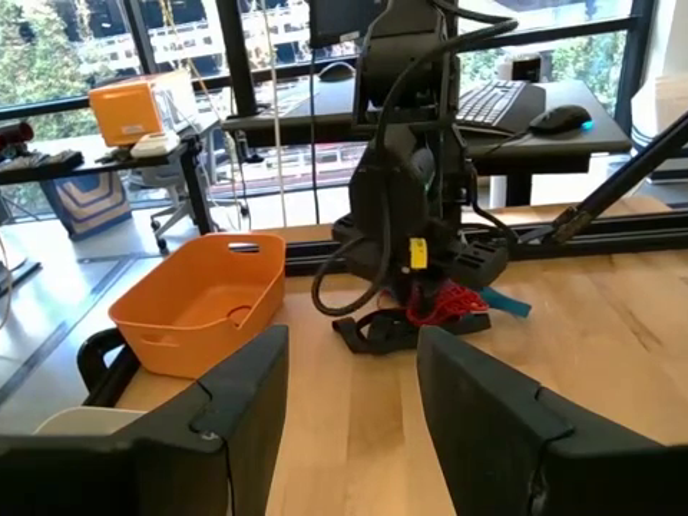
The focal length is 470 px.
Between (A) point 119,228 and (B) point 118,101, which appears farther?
(A) point 119,228

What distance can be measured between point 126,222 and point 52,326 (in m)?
1.31

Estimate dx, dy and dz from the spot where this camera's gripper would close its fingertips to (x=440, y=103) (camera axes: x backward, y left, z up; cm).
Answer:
(-25.9, -7.2, 14.1)

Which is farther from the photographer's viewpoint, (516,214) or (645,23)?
(645,23)

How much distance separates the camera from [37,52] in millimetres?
3060

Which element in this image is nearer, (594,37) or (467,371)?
(467,371)

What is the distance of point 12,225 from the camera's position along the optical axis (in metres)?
3.46

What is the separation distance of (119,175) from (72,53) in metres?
0.87

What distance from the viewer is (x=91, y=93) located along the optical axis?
1.85 metres

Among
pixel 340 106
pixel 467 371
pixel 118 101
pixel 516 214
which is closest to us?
pixel 467 371

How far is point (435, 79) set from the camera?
370mm

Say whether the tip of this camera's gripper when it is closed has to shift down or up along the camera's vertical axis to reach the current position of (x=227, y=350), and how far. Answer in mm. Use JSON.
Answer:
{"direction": "down", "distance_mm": 72}

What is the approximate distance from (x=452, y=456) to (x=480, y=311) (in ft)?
1.42

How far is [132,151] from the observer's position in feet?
5.89

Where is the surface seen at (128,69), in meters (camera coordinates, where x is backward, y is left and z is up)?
(-3.108, 1.491, 1.301)

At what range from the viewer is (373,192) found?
1.186 feet

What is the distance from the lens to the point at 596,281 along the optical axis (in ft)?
1.81

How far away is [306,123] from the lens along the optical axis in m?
0.92

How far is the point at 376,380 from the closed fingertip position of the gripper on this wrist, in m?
0.35

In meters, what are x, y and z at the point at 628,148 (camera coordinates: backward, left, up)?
(-0.788, -0.466, 0.180)

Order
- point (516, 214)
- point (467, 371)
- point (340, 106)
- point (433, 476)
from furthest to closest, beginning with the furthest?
point (340, 106)
point (516, 214)
point (433, 476)
point (467, 371)

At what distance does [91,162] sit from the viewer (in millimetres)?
1864

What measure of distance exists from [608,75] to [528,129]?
2.92m

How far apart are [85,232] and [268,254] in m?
3.18

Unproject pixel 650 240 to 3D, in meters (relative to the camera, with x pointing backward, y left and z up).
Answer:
(-0.596, -0.379, 0.022)

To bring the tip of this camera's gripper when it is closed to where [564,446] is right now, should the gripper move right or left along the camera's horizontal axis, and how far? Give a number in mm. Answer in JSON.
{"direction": "right", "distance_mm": 24}

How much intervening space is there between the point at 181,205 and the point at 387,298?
288.6 centimetres
